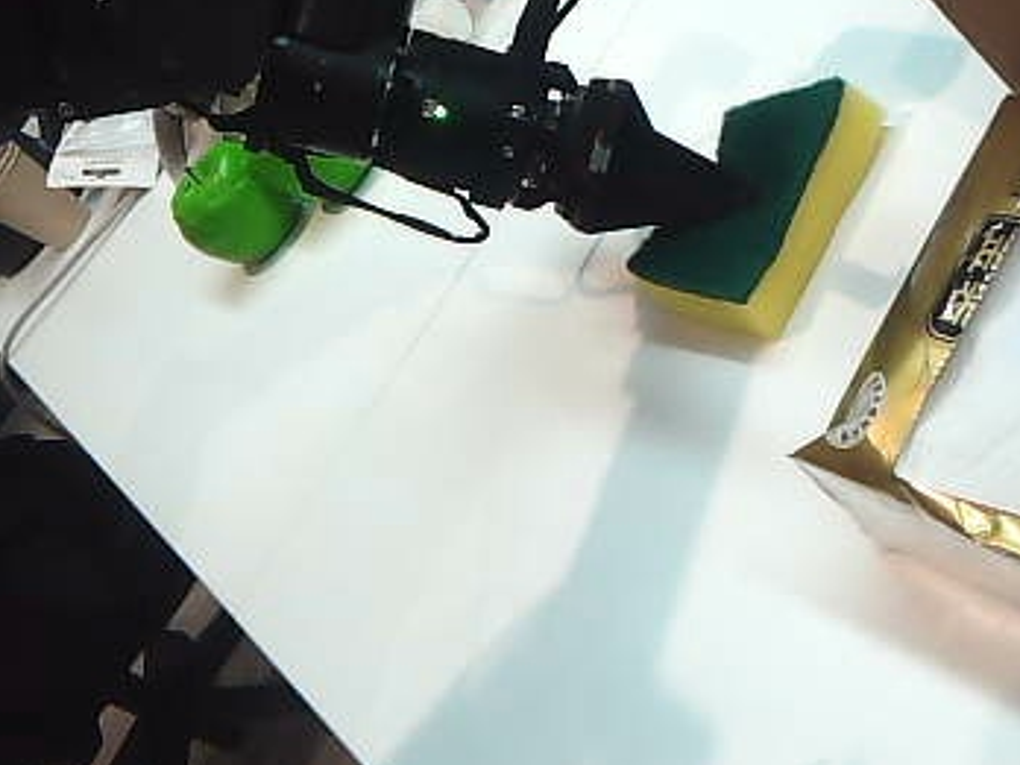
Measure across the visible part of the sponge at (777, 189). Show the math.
Physical size ≈ 11.0 cm
Endpoints: (691, 317), (848, 84)
Size in pixels = √((848 - 691)² + (317 - 84)²) = 281 px
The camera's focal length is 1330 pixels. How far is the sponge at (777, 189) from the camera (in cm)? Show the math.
Distance from the camera = focal length · physical size / size in pixels = 1330 · 11.0 / 281 = 52.1 cm
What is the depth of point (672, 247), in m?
0.54
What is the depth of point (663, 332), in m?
0.56
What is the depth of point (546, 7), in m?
0.51
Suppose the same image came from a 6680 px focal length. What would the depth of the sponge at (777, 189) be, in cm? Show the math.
Distance from the camera = focal length · physical size / size in pixels = 6680 · 11.0 / 281 = 261.5 cm
